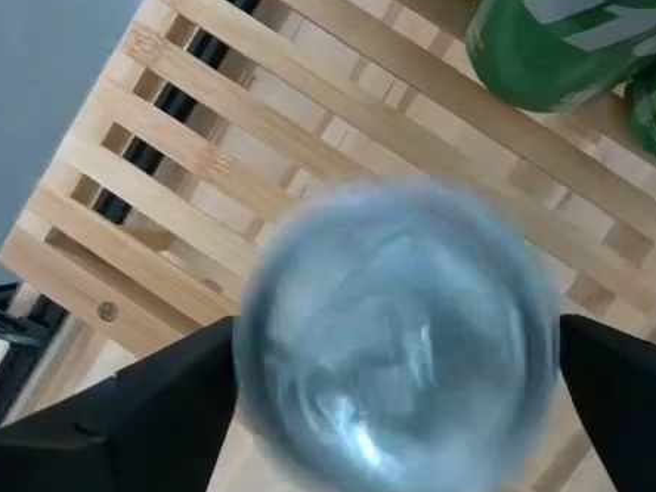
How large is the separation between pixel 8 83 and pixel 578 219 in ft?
4.876

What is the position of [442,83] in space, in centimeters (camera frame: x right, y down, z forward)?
(4.8, -6.8, 19.9)

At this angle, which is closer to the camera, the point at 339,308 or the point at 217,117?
the point at 339,308

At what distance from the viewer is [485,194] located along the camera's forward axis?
0.657ft

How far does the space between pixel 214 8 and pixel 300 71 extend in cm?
4.5

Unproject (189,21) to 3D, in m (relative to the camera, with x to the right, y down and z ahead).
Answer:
(-0.058, -0.096, 0.210)

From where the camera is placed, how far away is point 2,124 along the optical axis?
1296 millimetres

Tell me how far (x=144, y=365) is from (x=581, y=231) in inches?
7.12

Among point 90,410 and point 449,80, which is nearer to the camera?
point 90,410

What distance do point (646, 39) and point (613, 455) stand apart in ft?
0.317

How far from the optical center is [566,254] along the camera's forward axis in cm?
19.6

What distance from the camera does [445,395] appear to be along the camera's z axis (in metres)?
0.095

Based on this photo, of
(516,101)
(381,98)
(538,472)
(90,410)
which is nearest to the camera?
(90,410)

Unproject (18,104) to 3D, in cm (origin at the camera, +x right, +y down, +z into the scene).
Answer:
(-79.3, -36.5, 128.8)

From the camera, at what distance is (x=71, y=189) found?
218 mm

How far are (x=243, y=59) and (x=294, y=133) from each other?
0.132 feet

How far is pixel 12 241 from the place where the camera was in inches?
8.70

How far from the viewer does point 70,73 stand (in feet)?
4.156

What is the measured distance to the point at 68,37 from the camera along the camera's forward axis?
49.69 inches

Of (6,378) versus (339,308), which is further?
(6,378)

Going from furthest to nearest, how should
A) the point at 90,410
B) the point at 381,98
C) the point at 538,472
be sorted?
the point at 538,472
the point at 381,98
the point at 90,410

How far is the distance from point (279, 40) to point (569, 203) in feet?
0.465

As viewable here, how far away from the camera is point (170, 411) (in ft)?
0.245
